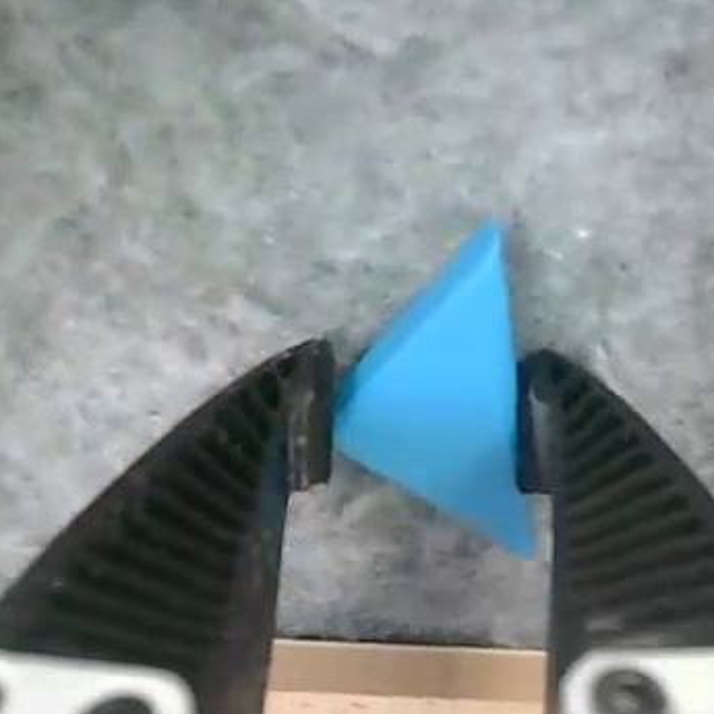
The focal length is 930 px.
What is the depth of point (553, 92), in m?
0.10
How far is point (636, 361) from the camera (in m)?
0.12
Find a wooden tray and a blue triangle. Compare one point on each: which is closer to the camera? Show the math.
Wooden tray: pixel (385, 671), depth ~ 14.3 cm
Blue triangle: pixel (439, 385), depth ~ 11.6 cm
Compare the depths: 11.6 < 14.3
Closer: blue triangle
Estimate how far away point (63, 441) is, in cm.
12.6
